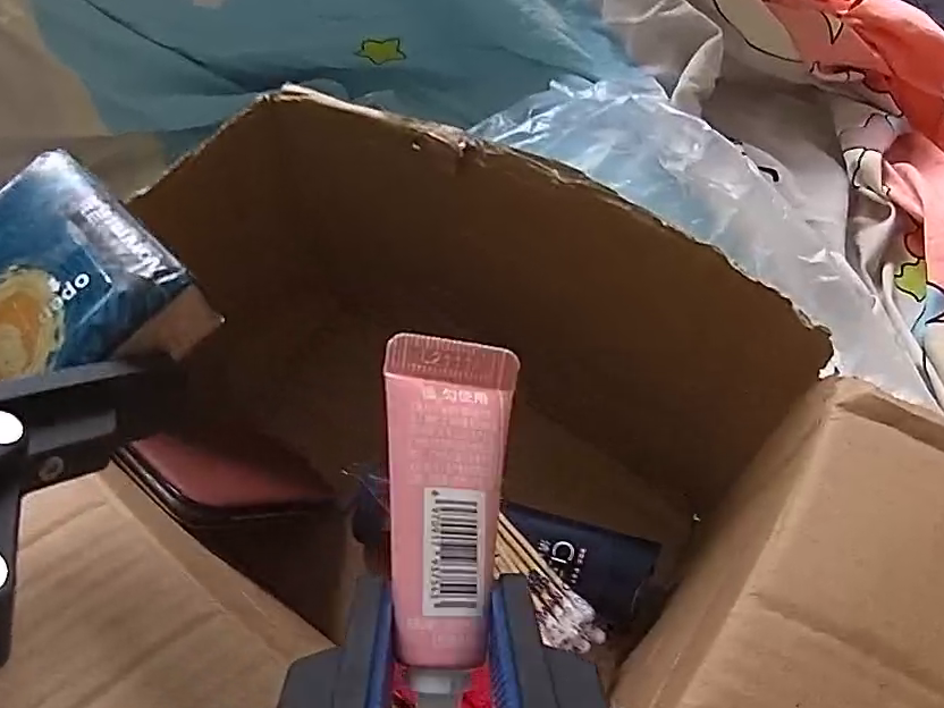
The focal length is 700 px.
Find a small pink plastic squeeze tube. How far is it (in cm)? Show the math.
Pixel: (445, 390)
Opposite edges: (413, 693), (454, 340)
Size in the image = sqrt((454 - 413)^2 + (693 - 340)^2) = 355 px
Real size: about 6.3 cm
Depth = focal length * real size / size in the image = 700 * 6.3 / 355 = 12.4 cm
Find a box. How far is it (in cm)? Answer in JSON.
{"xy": [854, 549], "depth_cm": 15.2}
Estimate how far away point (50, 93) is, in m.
0.40
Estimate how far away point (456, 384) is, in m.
0.12
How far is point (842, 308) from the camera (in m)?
0.29
